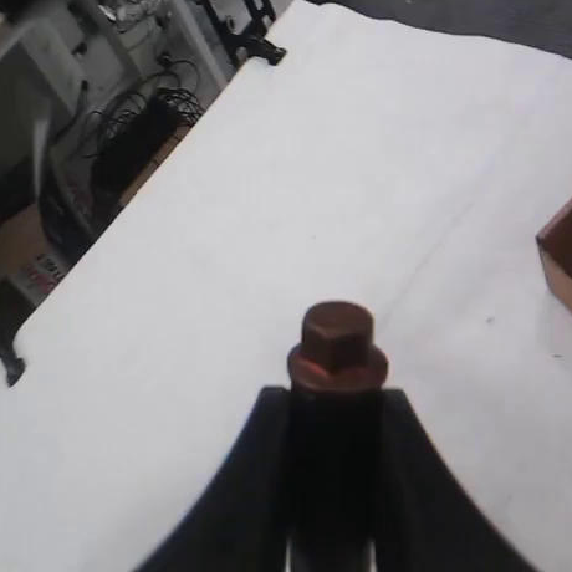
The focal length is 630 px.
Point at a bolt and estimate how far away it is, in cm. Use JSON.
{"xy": [337, 357], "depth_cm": 10.1}
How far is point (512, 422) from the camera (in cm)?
33.8
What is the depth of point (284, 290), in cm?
46.1
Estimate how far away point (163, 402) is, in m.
0.453
